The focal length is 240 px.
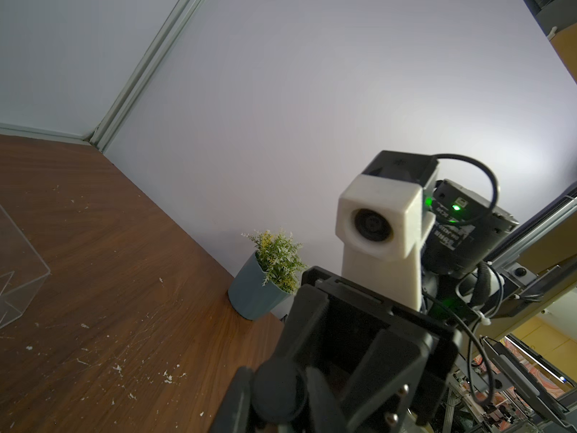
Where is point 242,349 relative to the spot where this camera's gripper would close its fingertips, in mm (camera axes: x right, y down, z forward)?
(-89, 197, 385)

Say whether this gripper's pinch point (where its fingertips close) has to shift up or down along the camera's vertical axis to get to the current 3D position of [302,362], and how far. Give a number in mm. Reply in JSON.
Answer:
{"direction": "down", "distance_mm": 19}

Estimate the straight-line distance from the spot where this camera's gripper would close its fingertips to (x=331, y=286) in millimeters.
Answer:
77

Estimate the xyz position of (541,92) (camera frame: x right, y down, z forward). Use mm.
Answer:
(586, -268, 623)

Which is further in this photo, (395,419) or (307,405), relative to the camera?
(395,419)

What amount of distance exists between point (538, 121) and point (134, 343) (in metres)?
0.947

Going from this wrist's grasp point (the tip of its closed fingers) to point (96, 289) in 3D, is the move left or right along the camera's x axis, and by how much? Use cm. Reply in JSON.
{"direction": "left", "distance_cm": 27.6}

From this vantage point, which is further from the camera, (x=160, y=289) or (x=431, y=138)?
(x=431, y=138)

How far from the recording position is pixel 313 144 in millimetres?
652

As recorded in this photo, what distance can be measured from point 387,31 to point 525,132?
0.404 meters

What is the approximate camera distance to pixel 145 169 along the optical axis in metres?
0.673

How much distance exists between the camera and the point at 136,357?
0.305 metres

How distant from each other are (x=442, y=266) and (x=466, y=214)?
4.3cm

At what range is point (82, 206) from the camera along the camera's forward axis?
17.13 inches

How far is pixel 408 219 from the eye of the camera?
0.103 meters

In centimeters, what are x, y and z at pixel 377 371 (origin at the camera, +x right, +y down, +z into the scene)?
(4.0, 6.7, 11.0)

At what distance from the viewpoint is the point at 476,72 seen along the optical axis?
62.0 centimetres

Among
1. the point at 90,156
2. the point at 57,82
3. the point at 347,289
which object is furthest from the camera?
the point at 90,156

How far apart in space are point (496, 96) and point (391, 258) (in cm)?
73.4

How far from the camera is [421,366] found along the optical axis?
114 millimetres

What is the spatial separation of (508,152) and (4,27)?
3.286ft

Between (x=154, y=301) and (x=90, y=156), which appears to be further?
(x=90, y=156)

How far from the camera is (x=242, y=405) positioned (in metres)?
0.067

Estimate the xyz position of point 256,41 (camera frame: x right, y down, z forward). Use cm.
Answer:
(-7.9, -39.7, 62.4)

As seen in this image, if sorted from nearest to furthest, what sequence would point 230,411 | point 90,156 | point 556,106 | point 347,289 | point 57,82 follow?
point 230,411 < point 347,289 < point 57,82 < point 90,156 < point 556,106

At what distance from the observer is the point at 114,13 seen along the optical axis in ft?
1.573

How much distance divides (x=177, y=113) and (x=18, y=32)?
303 millimetres
